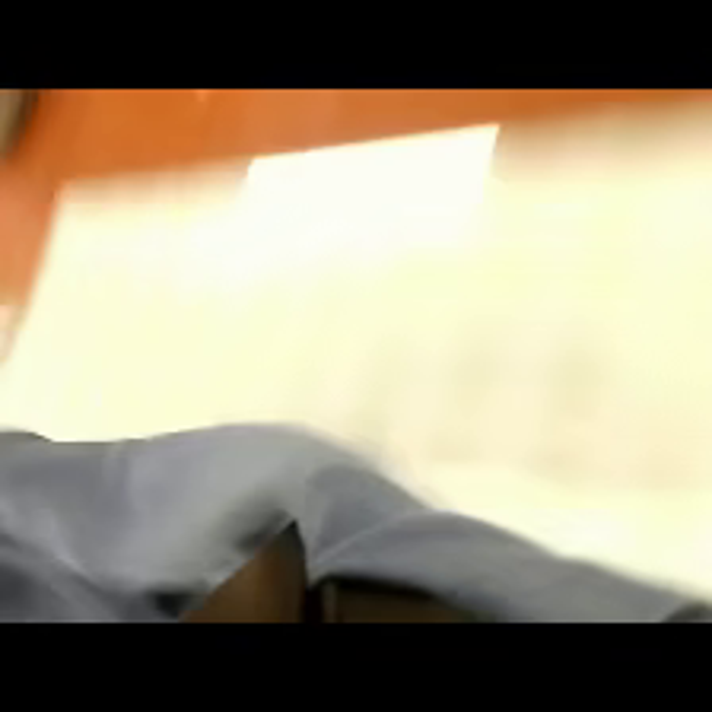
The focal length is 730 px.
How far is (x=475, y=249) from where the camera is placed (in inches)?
23.23

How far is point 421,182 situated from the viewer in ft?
2.046

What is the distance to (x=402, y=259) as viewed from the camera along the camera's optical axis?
2.036 feet

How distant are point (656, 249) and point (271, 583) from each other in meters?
0.472

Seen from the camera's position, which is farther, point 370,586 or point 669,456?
point 669,456

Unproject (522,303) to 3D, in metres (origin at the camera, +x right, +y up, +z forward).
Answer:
(0.165, 0.071, 0.562)

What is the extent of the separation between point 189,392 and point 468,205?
1.000ft

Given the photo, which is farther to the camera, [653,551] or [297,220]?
[297,220]

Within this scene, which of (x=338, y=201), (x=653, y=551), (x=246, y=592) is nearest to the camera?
(x=246, y=592)

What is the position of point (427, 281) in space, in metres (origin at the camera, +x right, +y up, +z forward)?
(0.098, 0.095, 0.606)

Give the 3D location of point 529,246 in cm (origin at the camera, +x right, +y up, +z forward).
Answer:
(17.2, 11.7, 56.9)

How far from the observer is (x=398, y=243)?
62.5 cm

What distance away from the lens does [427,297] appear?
0.603 meters

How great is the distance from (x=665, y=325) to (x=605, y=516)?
139mm

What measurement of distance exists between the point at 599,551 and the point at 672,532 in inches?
1.82

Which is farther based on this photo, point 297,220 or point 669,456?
point 297,220

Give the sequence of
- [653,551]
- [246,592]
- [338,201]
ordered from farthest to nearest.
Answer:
[338,201] > [653,551] > [246,592]

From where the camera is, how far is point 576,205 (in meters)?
0.558

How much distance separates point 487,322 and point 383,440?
125 mm

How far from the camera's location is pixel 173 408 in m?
0.697

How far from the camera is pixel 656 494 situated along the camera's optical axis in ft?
1.556

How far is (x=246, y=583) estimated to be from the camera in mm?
147

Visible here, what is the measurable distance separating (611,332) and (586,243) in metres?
0.074
